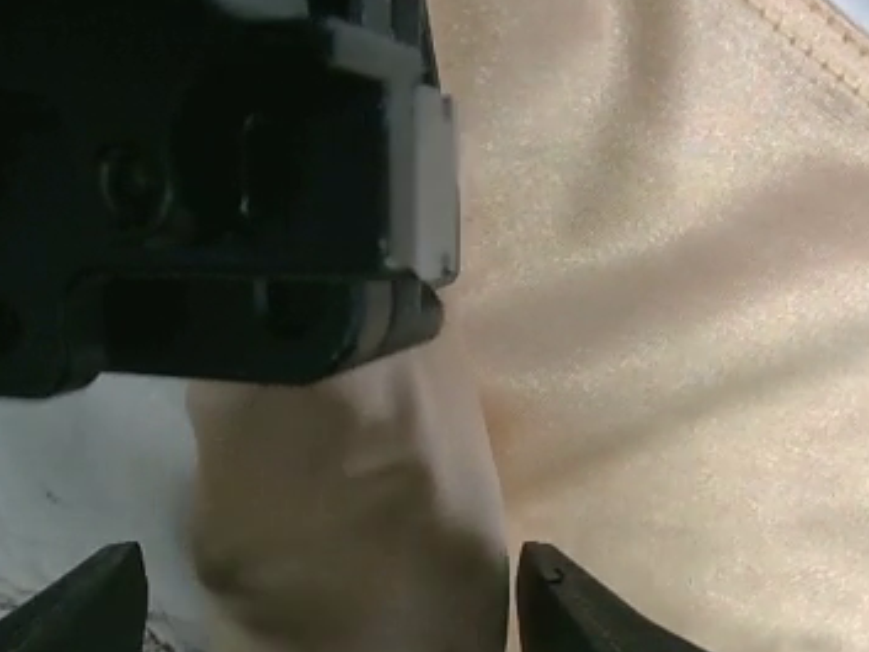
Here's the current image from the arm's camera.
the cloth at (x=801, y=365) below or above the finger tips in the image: above
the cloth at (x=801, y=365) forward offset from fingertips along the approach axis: 3.2 cm
